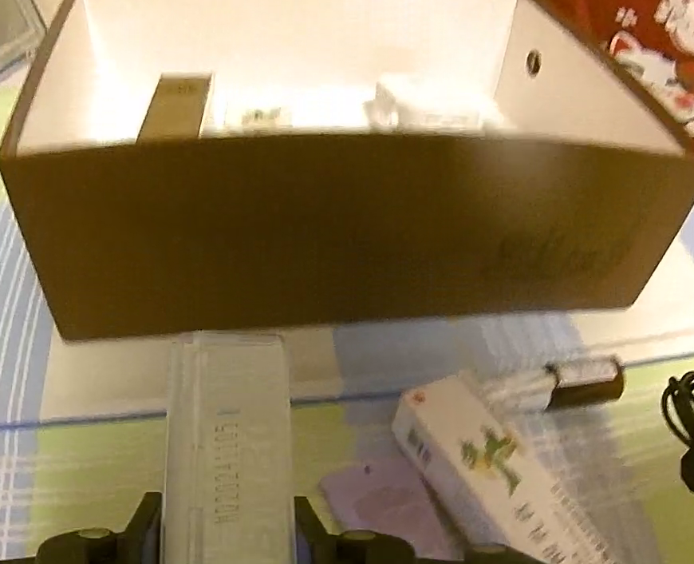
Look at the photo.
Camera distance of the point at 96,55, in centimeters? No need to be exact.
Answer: About 40 cm
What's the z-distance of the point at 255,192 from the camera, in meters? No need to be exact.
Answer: About 0.23 m
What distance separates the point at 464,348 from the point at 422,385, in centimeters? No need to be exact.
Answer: About 4 cm
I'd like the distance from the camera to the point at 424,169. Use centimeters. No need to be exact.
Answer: About 24 cm
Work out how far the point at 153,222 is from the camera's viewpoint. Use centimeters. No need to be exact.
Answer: About 23 cm
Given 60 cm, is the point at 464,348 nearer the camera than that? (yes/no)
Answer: Yes
